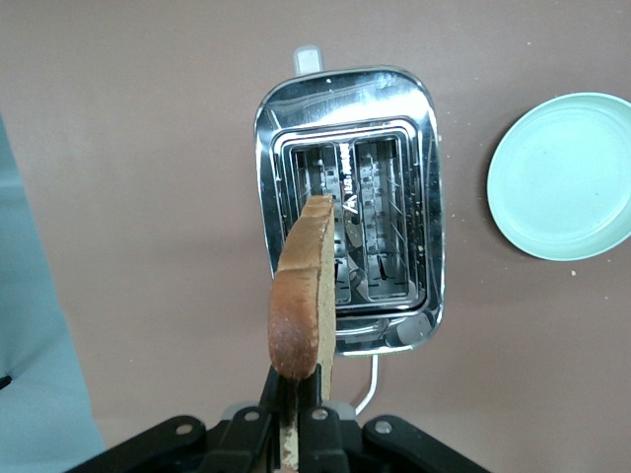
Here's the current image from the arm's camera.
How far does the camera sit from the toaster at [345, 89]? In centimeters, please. 29.7
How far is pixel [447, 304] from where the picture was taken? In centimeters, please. 52.3
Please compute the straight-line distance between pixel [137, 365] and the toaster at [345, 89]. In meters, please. 0.509
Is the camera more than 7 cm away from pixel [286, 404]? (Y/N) Y
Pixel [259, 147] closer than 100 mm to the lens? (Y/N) N
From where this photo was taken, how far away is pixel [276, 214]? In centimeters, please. 32.3
